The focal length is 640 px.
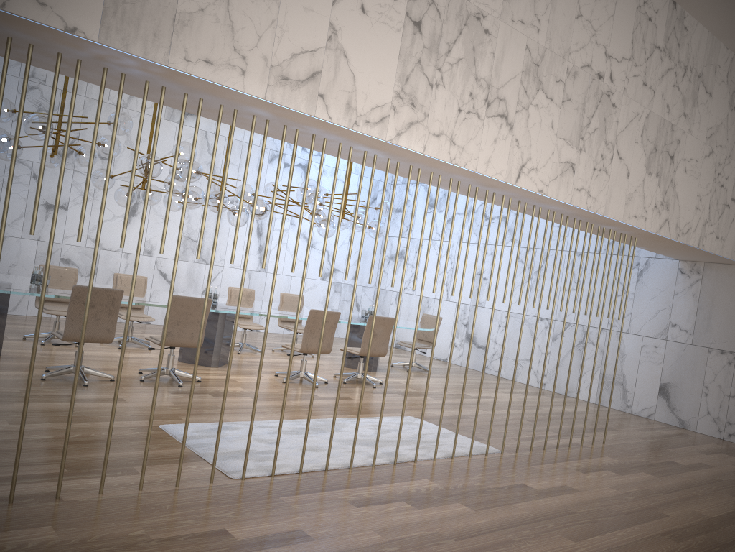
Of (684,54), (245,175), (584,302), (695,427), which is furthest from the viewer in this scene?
(584,302)

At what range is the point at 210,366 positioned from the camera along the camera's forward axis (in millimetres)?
8432

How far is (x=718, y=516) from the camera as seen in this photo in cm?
531

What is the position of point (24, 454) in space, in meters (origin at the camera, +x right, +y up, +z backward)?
(-2.29, -1.19, -4.24)

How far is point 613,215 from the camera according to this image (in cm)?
659

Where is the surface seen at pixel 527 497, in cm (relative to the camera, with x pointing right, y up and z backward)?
(125, -174, -500)

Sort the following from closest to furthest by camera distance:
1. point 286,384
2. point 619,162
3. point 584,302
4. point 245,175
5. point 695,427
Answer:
point 245,175
point 286,384
point 619,162
point 695,427
point 584,302

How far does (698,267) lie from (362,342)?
5.22m

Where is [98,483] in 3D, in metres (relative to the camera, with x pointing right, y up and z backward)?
(-1.67, -1.28, -3.95)

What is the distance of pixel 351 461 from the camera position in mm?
5013

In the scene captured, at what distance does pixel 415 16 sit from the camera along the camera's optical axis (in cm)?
461

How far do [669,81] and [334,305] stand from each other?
8.93 m

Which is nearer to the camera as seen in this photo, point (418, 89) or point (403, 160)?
point (418, 89)

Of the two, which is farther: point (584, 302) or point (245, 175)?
point (584, 302)

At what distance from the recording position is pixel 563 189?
236 inches

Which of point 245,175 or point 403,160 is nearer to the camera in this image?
point 245,175

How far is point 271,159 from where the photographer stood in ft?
42.9

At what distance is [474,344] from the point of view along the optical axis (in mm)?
12671

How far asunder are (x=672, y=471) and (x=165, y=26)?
249 inches

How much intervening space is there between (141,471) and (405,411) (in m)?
4.09

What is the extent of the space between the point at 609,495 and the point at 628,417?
4.67 meters

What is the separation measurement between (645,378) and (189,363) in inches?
272

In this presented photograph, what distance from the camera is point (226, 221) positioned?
41.2 ft
